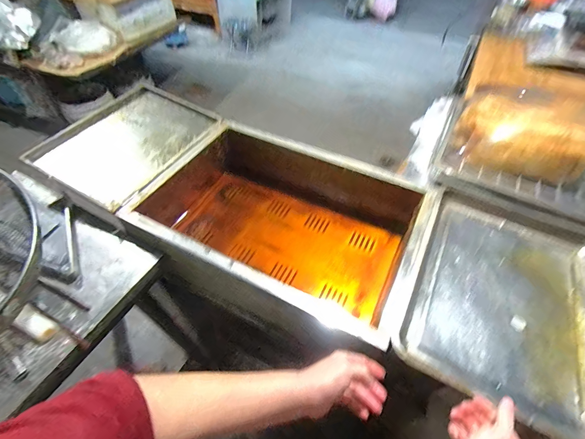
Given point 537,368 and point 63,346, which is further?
point 63,346

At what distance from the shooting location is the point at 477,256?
620 millimetres

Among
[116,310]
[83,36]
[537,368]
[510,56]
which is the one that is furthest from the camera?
[83,36]

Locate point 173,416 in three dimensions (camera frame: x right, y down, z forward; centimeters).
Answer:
(-12.7, 20.9, 32.1)

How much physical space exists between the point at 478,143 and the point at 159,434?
841 mm

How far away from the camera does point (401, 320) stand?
0.534m

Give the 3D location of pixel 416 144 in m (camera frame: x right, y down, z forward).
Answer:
(0.507, -0.305, 1.235)

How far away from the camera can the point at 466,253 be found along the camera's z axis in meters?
0.624

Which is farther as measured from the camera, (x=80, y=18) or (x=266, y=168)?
(x=80, y=18)

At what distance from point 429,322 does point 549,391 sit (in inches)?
7.45

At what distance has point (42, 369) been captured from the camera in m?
0.522

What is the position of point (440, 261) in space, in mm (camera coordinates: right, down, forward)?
(298, 84, 611)

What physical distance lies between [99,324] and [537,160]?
1.031m

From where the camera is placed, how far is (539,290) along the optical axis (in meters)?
0.573

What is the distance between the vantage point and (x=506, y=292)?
570mm

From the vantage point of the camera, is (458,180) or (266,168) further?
(266,168)

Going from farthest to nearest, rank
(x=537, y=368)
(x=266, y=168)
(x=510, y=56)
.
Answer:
(x=510, y=56) → (x=266, y=168) → (x=537, y=368)

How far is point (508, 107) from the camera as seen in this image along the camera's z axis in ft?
2.557

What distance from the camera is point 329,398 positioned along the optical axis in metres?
0.381

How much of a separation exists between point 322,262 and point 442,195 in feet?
1.059

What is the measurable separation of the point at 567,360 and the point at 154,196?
86.9 centimetres

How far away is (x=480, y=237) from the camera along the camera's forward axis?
650 millimetres

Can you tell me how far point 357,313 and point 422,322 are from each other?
0.169 metres
